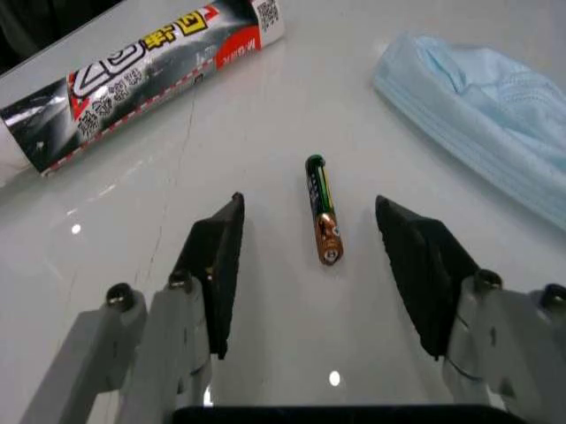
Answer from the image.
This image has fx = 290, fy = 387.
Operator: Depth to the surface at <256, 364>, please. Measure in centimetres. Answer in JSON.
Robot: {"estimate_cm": 9.9}
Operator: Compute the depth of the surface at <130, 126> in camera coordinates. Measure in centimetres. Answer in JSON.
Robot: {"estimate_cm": 17.2}
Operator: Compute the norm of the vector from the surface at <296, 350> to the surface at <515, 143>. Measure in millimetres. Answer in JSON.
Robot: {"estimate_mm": 127}
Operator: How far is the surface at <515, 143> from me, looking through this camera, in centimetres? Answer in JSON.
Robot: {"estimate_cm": 13.5}
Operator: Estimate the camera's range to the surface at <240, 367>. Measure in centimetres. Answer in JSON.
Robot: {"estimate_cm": 9.9}
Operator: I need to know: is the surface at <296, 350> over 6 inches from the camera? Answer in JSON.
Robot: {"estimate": false}
